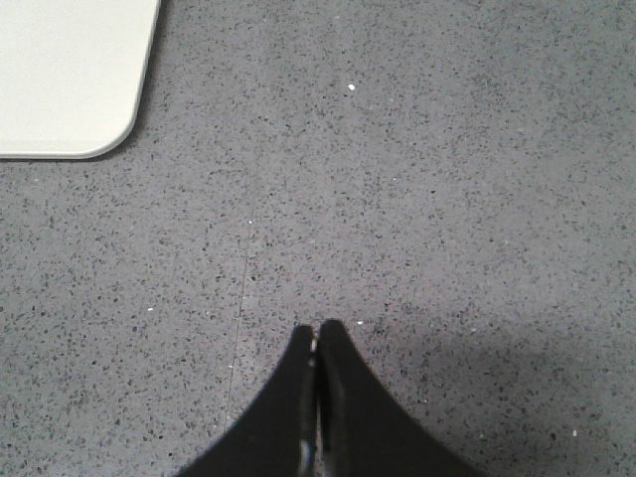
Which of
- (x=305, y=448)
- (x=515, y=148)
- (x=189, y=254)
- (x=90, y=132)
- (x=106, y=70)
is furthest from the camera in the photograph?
(x=106, y=70)

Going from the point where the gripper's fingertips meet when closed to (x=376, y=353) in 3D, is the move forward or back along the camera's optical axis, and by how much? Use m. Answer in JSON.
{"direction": "forward", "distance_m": 0.160}

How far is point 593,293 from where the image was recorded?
0.28 m

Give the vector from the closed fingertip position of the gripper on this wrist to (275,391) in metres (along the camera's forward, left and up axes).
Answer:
(-0.033, 0.009, 0.004)

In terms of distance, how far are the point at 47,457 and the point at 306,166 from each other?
22.6 cm

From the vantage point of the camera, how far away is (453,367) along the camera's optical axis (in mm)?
272

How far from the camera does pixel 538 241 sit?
30.1cm

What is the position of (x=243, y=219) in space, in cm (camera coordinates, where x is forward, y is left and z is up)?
(31.9, 5.1, 0.6)

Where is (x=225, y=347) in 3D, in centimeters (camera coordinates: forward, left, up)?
(28.3, 5.6, -6.9)

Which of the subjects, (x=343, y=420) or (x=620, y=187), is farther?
(x=620, y=187)

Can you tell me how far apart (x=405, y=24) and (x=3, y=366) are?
0.36 m

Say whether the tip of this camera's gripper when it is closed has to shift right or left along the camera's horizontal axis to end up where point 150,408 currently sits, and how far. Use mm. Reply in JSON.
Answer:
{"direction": "left", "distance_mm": 95}

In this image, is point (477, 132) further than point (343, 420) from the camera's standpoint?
Yes

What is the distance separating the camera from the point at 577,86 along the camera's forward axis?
13.83 inches

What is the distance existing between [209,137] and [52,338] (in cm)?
16.3

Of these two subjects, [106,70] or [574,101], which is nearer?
[574,101]

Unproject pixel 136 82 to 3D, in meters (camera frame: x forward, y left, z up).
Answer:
(0.365, 0.138, 0.108)

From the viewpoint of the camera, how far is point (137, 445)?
0.861 feet

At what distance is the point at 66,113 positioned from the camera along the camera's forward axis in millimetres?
364

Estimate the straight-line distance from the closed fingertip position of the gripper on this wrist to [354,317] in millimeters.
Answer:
171

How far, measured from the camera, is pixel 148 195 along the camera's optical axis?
0.33 metres

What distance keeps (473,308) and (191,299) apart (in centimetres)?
16.9

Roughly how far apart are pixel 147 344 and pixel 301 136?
17.0cm

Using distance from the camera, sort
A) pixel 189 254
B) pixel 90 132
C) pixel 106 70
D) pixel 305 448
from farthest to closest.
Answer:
1. pixel 106 70
2. pixel 90 132
3. pixel 189 254
4. pixel 305 448

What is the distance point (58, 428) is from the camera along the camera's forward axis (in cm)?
26.8

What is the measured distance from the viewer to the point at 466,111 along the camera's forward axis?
1.139ft

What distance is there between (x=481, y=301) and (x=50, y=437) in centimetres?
25.2
